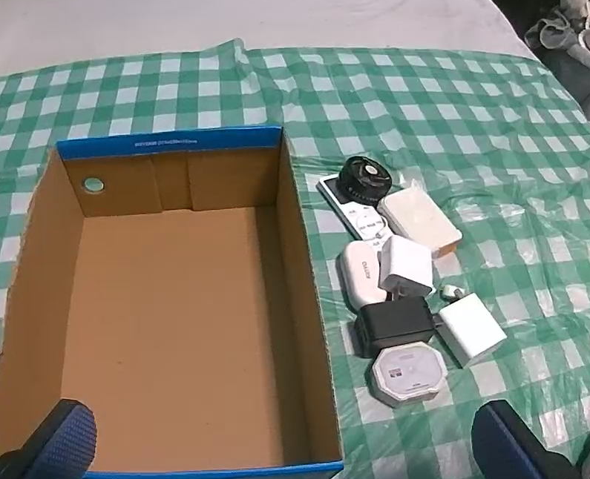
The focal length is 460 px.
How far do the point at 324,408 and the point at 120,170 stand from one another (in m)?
0.297

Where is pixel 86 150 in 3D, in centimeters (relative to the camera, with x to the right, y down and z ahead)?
(-19.9, -8.9, 40.2)

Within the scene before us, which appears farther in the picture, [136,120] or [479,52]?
[479,52]

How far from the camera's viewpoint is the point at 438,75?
2.293 feet

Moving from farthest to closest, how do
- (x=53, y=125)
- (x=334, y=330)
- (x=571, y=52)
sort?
(x=571, y=52)
(x=53, y=125)
(x=334, y=330)

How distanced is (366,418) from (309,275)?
0.447 ft

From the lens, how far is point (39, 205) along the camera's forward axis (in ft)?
1.156

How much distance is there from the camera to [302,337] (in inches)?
15.45

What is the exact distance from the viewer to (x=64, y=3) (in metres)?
0.773

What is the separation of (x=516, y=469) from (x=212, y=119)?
1.837 feet

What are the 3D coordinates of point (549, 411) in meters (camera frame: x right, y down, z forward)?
(0.253, 0.164, 0.376)

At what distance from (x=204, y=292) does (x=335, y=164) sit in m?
0.226

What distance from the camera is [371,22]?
30.84 inches

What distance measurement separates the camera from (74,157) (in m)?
0.407

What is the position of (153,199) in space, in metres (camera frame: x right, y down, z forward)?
(-0.150, -0.044, 0.469)

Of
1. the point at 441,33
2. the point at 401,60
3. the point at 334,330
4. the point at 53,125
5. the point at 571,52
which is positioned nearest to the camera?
the point at 334,330

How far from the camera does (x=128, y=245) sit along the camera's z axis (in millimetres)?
458

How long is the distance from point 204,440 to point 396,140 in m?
0.430

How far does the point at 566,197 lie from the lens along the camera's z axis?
554mm

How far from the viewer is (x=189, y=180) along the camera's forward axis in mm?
455

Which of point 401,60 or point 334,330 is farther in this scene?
point 401,60

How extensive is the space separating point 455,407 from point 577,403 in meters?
0.143

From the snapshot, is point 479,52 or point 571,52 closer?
point 479,52
